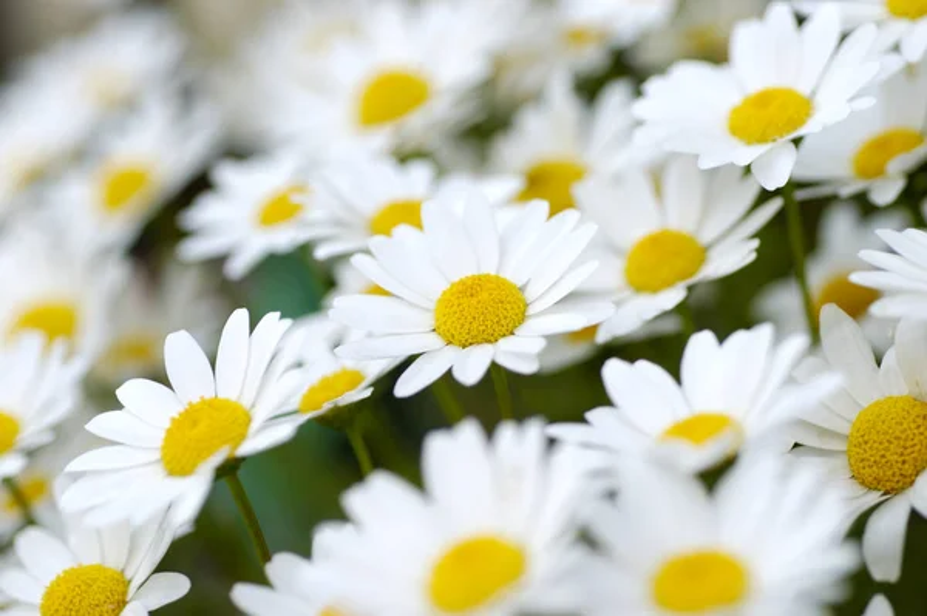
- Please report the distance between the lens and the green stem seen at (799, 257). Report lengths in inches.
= 10.9
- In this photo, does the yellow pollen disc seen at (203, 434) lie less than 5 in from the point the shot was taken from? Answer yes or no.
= no
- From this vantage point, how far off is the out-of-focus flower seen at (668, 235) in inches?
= 11.3
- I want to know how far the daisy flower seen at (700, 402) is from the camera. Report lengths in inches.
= 9.5
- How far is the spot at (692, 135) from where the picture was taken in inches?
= 11.1
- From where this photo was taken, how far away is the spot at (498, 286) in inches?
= 10.4
